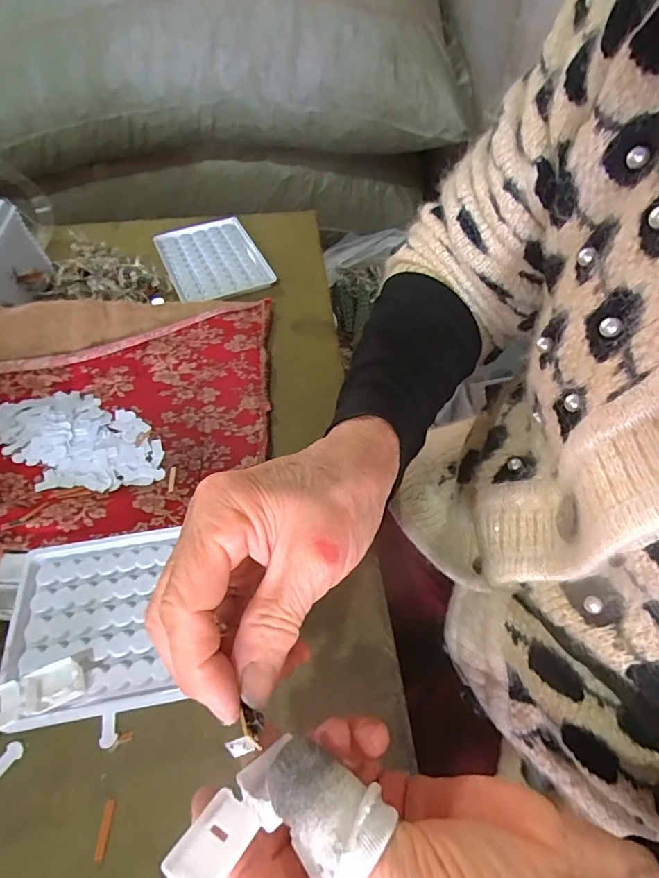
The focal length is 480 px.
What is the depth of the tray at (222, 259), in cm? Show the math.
Edge pixels: (167, 274), (259, 250)
Physical size: about 9.7 cm
Size in the image = sqrt((259 - 167)^2 + (274 - 250)^2) = 95 px
Depth = focal length * physical size / size in the image = 480 * 9.7 / 95 = 49.0 cm
